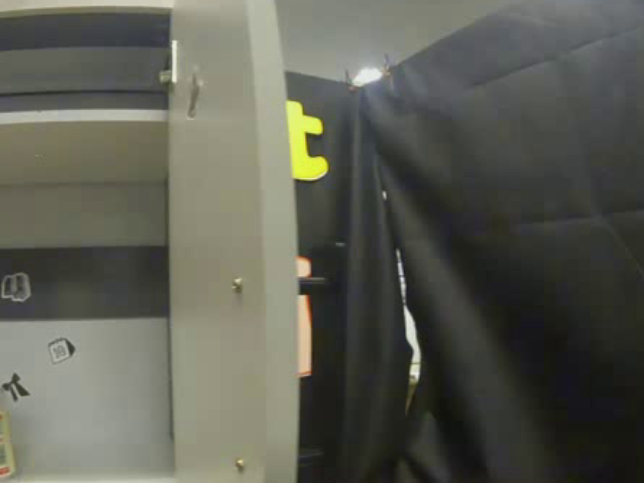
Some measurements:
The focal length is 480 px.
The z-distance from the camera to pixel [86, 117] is 35.9 cm.
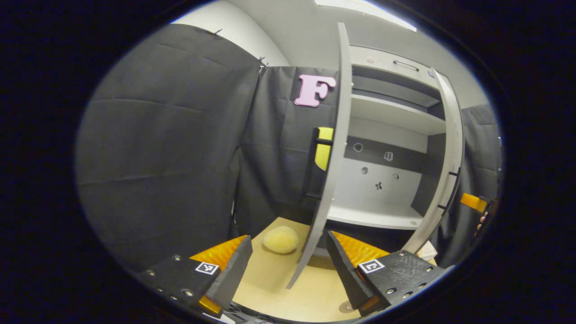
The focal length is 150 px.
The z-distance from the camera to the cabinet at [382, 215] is 46.5 cm.
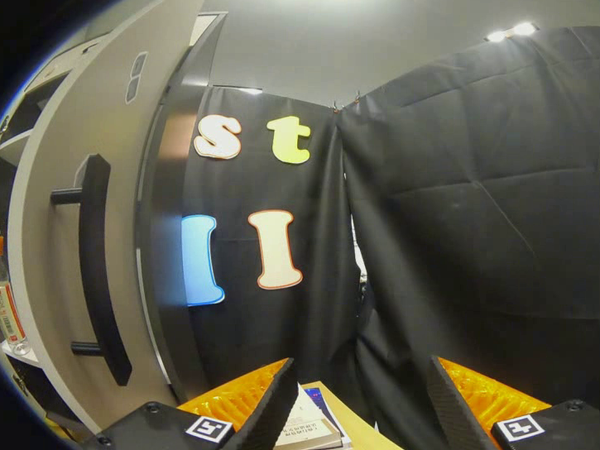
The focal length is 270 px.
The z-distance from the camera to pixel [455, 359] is 53.9 cm.
